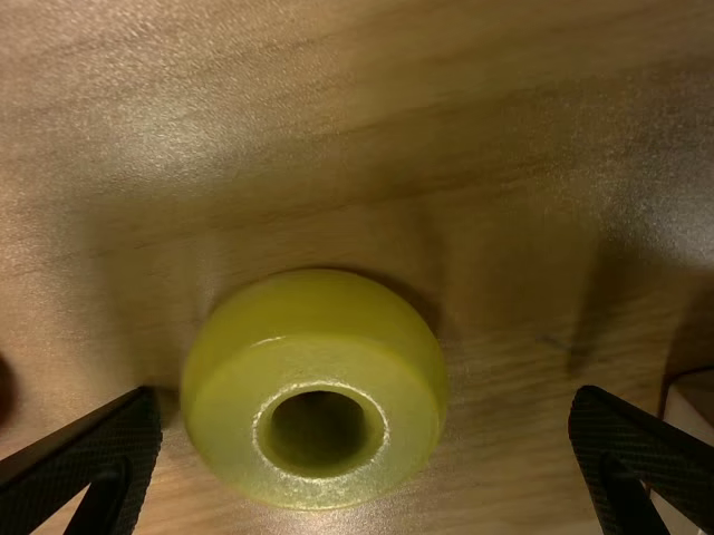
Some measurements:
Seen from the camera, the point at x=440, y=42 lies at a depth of 65 mm.
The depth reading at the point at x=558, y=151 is 75 mm.
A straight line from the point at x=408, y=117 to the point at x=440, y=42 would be 12 mm long.
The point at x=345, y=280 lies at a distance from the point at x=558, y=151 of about 43 mm.
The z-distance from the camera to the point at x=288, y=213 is 76 mm.
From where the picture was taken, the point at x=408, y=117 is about 70 mm away.
